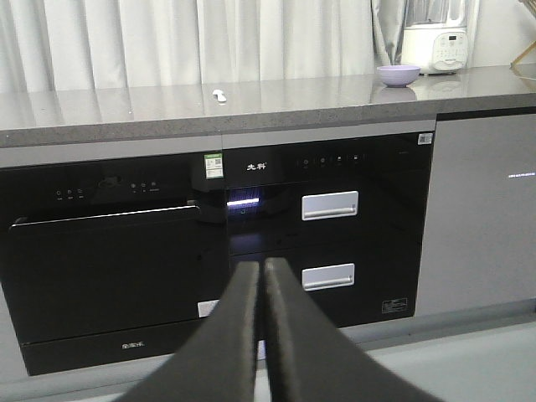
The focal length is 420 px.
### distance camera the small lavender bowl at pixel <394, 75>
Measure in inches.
I'd say 50.6 inches.

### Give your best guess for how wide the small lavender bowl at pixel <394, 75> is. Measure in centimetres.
Looks like 6.4 centimetres.

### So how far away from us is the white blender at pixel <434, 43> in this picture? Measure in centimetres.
Close to 149.5 centimetres.

